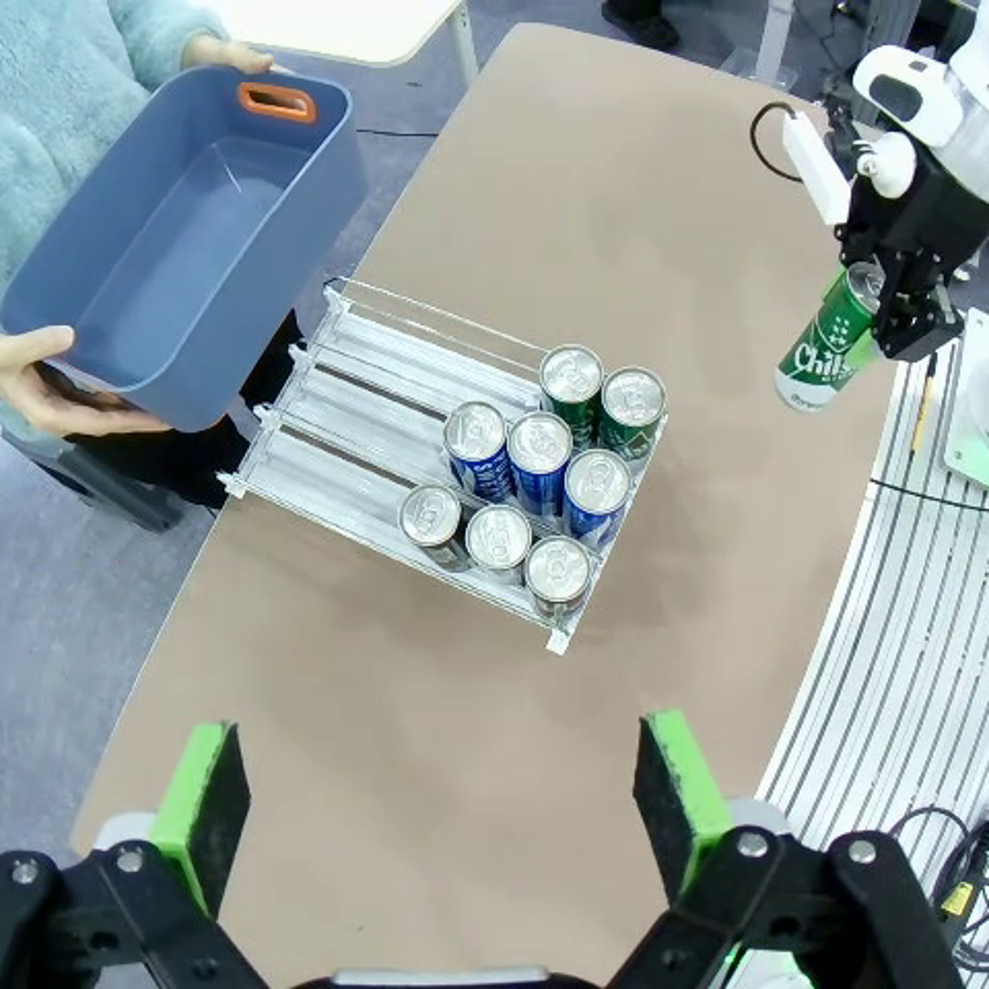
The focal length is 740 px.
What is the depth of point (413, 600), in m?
0.700
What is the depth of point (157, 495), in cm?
165.8
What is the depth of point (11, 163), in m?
0.505
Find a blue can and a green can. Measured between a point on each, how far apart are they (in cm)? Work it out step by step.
Blue can: pixel (472, 431), depth ≈ 58.5 cm
Green can: pixel (569, 369), depth ≈ 58.6 cm
Difference across the image ≈ 9.4 cm
Depth difference = 58.6 - 58.5 = 0.1 cm
Total distance = sqrt(difference across the image^2 + depth difference^2) = sqrt(9.4^2 + 0.1^2) = 9.4 cm
